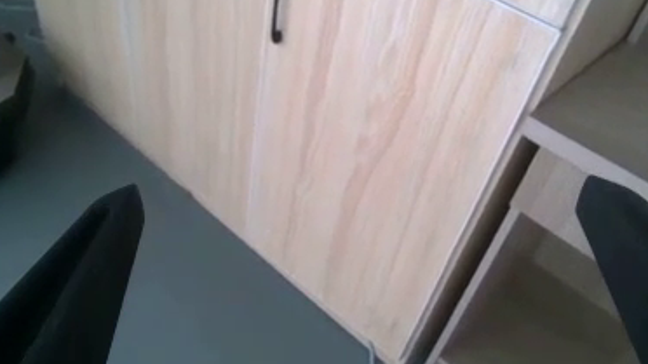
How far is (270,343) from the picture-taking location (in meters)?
1.038

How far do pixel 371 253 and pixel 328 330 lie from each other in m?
0.240

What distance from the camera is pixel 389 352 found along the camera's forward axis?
0.999 metres

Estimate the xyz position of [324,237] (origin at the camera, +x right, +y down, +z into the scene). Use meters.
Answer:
(0.000, 0.095, 0.971)

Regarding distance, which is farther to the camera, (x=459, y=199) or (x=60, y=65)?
(x=60, y=65)

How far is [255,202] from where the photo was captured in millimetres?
1059

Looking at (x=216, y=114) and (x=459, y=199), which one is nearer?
(x=459, y=199)

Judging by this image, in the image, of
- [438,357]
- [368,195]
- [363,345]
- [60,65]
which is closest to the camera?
[368,195]

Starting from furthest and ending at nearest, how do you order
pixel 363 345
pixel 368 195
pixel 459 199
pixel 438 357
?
pixel 363 345, pixel 438 357, pixel 368 195, pixel 459 199

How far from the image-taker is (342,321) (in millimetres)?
1058

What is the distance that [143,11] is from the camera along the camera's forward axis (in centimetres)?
103.6

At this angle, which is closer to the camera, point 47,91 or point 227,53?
point 227,53

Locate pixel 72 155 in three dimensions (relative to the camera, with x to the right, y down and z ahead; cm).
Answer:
(-55.8, -5.7, 126.3)

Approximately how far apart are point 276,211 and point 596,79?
1.784ft

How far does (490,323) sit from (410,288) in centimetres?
23.0

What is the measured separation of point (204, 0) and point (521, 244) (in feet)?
1.995

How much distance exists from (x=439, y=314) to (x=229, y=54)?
1.761 feet

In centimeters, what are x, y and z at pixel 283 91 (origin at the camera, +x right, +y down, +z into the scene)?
(-6.3, -13.6, 88.6)

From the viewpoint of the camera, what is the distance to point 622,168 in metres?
0.616

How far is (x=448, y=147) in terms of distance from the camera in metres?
0.742

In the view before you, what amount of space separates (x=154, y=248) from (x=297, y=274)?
0.983ft

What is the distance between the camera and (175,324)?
3.397 feet

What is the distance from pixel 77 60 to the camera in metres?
1.274
